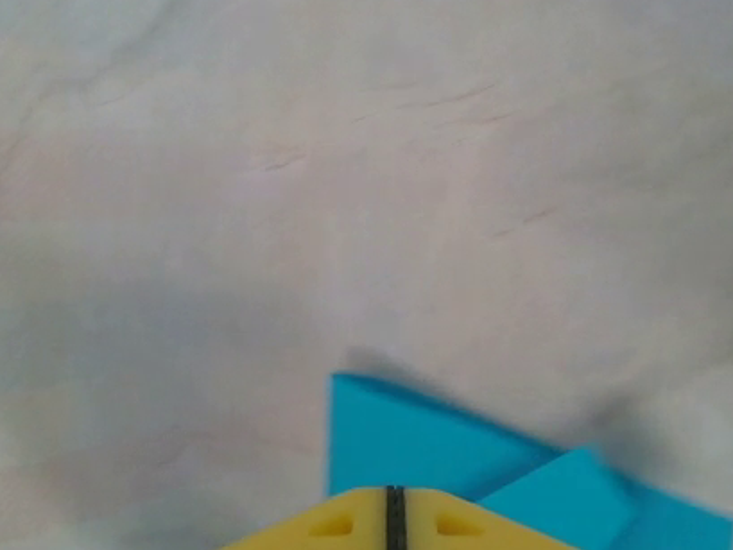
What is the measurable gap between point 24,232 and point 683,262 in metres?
0.327

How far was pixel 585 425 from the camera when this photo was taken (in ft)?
0.445

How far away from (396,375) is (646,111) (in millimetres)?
84

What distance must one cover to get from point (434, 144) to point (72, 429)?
0.248 meters

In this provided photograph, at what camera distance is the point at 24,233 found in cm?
35.5

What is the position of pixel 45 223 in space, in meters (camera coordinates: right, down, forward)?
(-0.151, -0.025, 0.334)

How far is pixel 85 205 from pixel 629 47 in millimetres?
241

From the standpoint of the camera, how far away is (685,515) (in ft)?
0.400

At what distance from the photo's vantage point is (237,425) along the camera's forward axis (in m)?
0.225

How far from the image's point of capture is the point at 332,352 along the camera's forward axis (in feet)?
0.620

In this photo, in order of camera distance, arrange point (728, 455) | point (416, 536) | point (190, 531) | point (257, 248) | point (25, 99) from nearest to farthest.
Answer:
point (416, 536) → point (728, 455) → point (257, 248) → point (190, 531) → point (25, 99)

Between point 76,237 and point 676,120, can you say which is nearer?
point 676,120

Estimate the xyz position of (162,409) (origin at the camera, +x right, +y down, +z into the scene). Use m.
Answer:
(-0.075, 0.049, 0.261)

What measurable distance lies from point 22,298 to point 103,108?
0.135 meters

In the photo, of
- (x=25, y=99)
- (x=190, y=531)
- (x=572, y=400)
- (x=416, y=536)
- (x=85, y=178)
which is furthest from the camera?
(x=25, y=99)

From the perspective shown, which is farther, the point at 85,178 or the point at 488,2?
the point at 85,178

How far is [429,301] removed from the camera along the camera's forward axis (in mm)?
163

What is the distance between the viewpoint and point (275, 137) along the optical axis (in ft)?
0.656

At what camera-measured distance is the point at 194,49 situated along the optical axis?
8.96 inches

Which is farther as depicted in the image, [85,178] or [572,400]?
[85,178]

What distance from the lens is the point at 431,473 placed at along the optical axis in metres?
0.163

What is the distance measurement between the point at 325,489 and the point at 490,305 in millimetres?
79

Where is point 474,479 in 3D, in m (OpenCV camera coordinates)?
(0.023, 0.044, 0.153)
